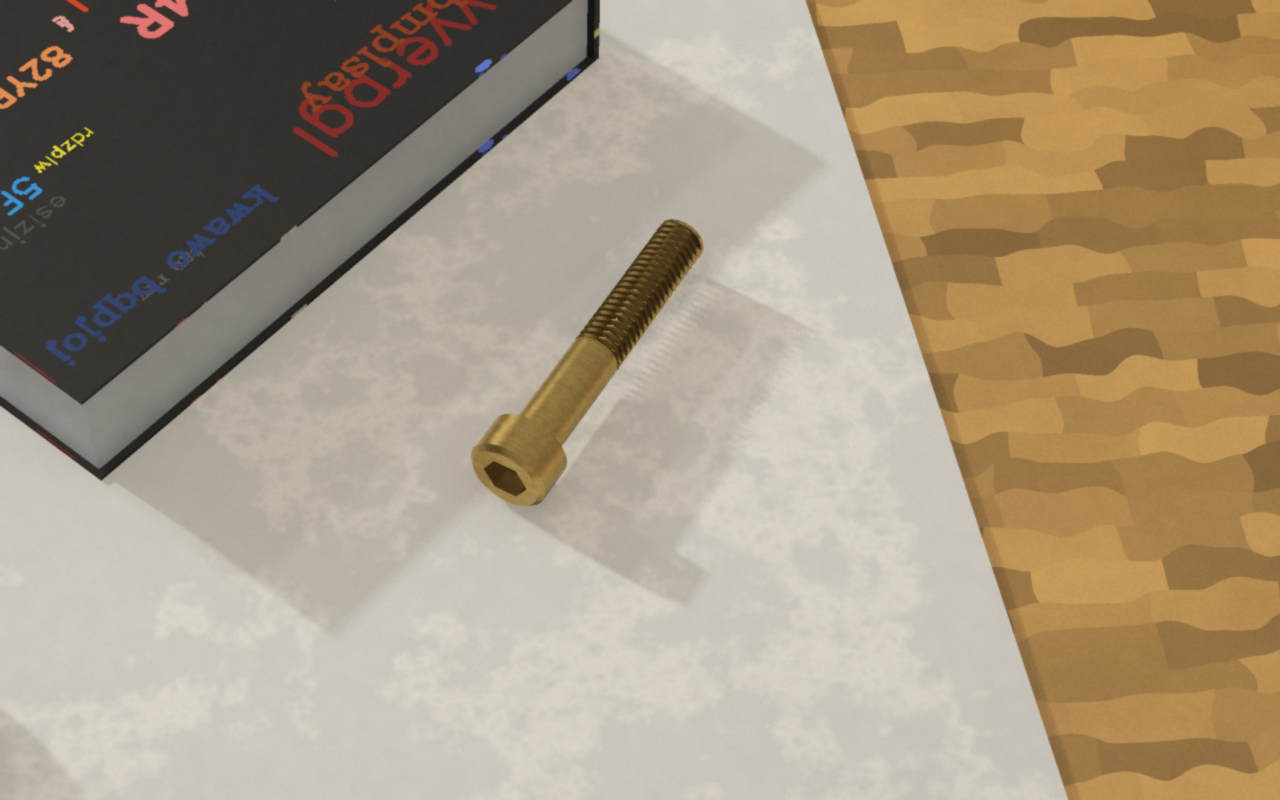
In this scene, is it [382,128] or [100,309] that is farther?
[382,128]

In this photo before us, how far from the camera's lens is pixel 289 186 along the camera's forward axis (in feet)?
1.770

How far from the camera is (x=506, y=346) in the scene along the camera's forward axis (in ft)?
1.803

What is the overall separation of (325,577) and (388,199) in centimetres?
10.0

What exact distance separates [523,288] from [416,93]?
5.1 cm

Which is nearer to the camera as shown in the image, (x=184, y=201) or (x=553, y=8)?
(x=184, y=201)

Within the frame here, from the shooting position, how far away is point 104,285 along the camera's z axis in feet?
1.708

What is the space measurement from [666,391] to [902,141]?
0.100 metres

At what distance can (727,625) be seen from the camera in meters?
0.505

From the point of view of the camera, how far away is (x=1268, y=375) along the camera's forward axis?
55.3 cm

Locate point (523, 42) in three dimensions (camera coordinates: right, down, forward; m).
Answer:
(-0.028, -0.085, 0.576)

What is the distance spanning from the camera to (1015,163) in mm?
591

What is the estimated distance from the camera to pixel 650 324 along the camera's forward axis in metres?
0.545

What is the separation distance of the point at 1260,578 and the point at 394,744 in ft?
0.617

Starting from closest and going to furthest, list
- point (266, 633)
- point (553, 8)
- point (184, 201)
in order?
1. point (266, 633)
2. point (184, 201)
3. point (553, 8)

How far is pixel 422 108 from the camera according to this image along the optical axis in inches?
21.87

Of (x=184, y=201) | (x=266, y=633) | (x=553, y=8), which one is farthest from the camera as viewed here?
(x=553, y=8)

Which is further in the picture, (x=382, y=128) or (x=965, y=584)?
(x=382, y=128)

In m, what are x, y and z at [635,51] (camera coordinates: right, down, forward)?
(-0.001, -0.088, 0.609)

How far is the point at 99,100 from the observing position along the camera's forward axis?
554 mm

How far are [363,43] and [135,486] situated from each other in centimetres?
12.0

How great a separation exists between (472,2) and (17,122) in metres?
0.110

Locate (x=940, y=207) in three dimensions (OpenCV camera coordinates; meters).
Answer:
(0.072, -0.046, 0.582)
